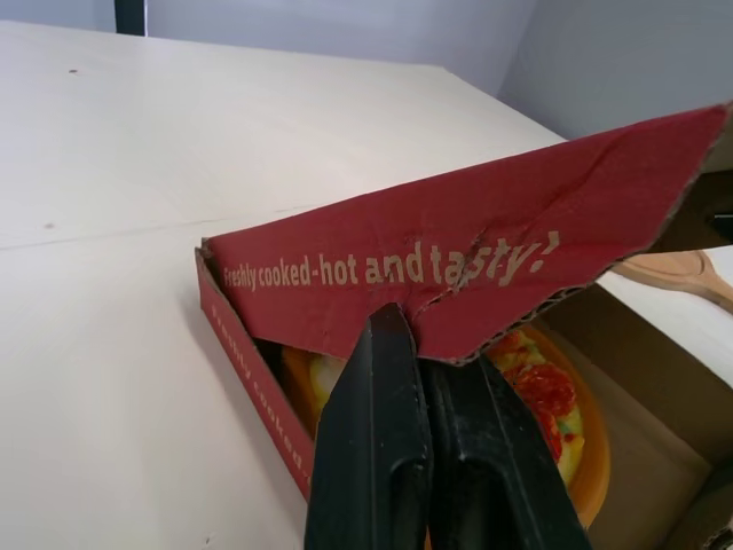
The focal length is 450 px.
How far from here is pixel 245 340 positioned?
0.594 ft

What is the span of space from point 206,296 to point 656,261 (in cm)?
41.1

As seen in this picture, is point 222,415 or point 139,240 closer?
point 222,415

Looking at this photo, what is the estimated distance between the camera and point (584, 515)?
18.2 cm

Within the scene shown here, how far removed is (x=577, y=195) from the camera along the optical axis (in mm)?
64

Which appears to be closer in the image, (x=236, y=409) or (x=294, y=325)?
(x=294, y=325)

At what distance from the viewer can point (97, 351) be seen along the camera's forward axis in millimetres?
197

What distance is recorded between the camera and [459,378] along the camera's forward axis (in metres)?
0.07

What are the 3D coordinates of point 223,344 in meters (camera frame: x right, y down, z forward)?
(-0.068, 0.032, 0.213)

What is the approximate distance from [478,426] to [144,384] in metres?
0.17

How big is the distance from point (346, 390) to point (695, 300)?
1.487 feet

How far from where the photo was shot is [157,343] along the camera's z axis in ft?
0.68

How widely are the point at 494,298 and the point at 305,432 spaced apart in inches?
4.13

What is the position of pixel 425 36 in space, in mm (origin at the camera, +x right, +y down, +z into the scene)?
(107, -450, 846)

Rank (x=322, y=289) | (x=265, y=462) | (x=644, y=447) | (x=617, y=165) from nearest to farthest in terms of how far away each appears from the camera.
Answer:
(x=617, y=165)
(x=322, y=289)
(x=265, y=462)
(x=644, y=447)

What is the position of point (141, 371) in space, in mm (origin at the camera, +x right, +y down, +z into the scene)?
(-98, 41, 195)

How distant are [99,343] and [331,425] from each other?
177 millimetres

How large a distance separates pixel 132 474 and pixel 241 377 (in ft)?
0.18

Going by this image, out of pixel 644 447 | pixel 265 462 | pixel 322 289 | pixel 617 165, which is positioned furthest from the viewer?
pixel 644 447

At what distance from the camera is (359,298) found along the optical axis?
0.12 metres

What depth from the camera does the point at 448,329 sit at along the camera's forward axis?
7.4 cm

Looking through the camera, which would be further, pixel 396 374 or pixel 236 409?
pixel 236 409

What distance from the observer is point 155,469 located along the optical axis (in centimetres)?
16.7
